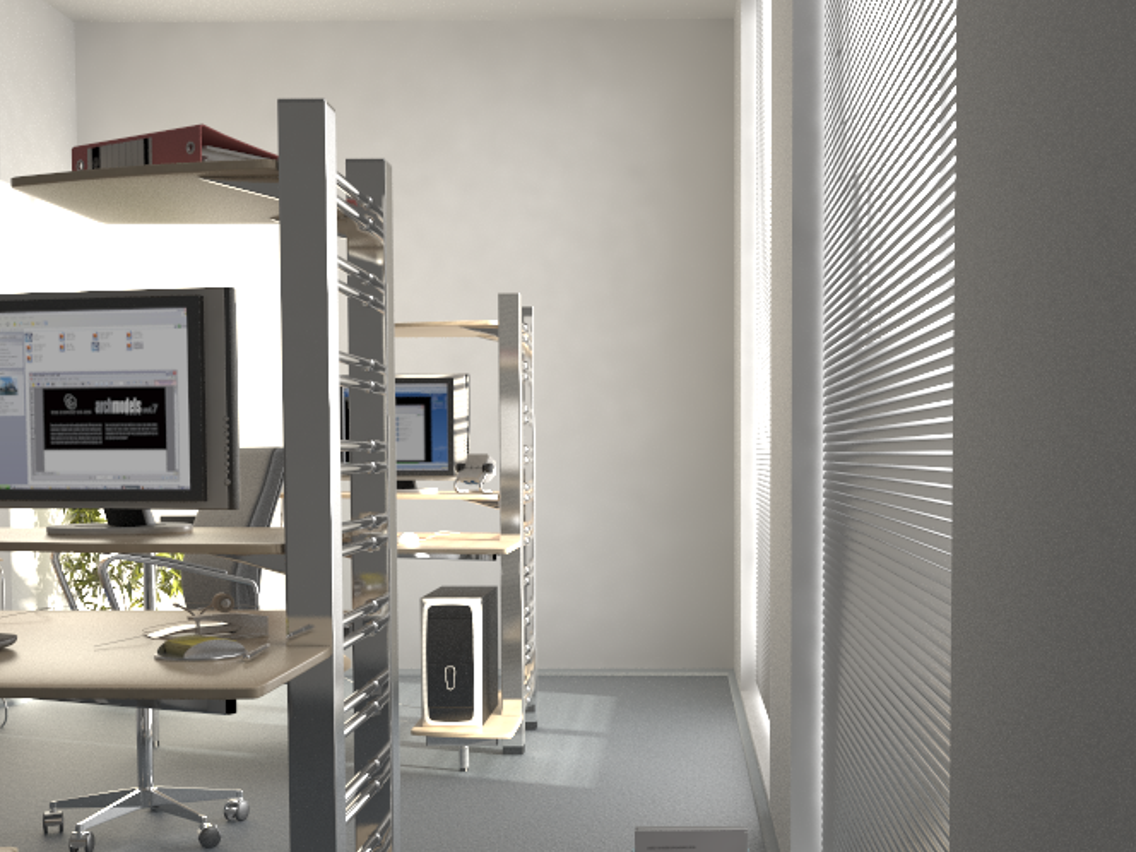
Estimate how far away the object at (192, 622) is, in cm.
249.9
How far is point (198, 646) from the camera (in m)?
2.215
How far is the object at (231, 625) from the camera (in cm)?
242.4
